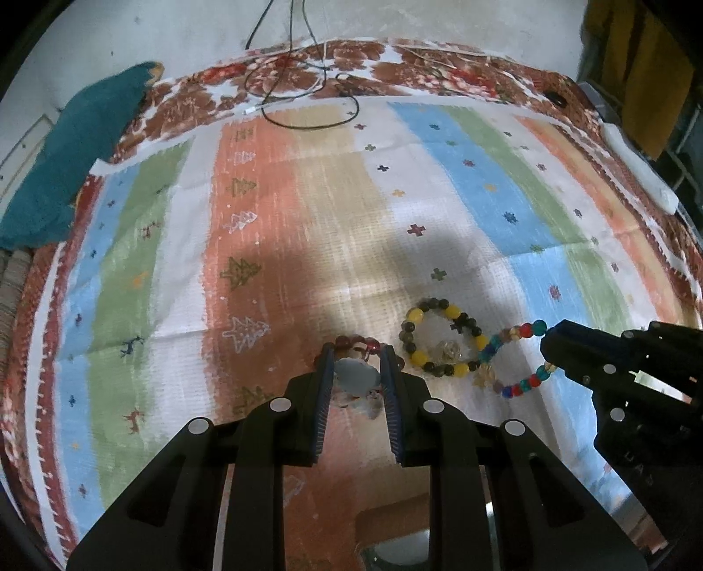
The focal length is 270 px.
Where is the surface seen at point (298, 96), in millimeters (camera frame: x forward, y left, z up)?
(447, 119, 401)

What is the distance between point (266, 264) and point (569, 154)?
704mm

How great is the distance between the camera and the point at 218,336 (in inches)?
8.65

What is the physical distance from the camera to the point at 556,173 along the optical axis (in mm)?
384

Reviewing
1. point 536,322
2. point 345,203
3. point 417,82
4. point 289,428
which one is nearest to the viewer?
point 289,428

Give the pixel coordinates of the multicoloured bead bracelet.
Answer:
[522, 359]

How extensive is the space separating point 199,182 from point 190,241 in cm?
11.2

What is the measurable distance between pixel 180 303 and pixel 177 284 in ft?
0.081

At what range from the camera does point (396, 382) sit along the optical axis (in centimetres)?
9.0

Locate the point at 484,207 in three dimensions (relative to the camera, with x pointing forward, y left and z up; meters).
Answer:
(0.310, -0.165, 0.107)

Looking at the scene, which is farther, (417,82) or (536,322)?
(417,82)

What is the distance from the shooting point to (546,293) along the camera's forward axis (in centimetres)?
25.3

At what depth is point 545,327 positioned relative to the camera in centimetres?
12.7

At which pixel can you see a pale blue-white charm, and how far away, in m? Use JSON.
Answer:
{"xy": [355, 374], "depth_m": 0.125}

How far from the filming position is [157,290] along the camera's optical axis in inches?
9.37

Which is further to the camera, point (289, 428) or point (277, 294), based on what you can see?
point (277, 294)

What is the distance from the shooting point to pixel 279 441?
6.5cm

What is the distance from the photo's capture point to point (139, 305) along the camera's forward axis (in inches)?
8.98

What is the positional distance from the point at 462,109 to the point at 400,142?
258mm
